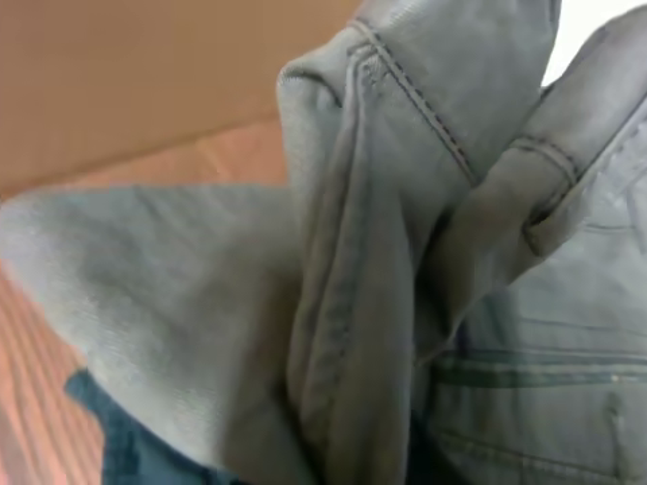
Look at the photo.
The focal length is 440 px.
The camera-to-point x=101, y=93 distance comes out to 0.357 m.
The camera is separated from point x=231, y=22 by 0.366 m.
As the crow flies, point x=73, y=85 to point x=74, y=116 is 0.024 m.
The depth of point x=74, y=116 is 0.357 m.
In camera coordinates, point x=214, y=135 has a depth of 0.409 m.
